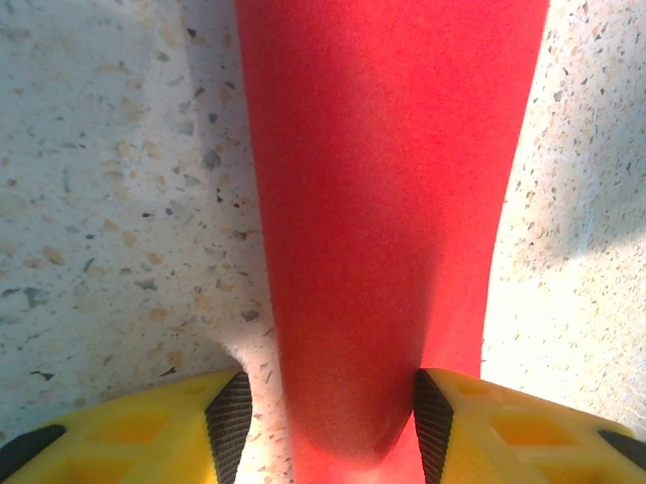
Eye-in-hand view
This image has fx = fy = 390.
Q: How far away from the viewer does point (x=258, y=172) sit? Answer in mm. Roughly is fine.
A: Maybe 76 mm.
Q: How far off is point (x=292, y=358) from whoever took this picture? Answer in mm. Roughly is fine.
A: Point (x=292, y=358) sits about 92 mm away.
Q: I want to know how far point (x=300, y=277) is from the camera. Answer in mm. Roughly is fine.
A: I'd say 83 mm.
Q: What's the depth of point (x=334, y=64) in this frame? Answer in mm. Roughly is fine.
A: 68 mm from the camera.
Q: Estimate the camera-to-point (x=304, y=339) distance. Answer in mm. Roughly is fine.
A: That's 89 mm.
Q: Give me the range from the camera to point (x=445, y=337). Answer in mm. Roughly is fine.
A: It's roughly 117 mm from the lens.
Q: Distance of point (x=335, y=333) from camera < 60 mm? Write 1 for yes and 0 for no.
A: 0
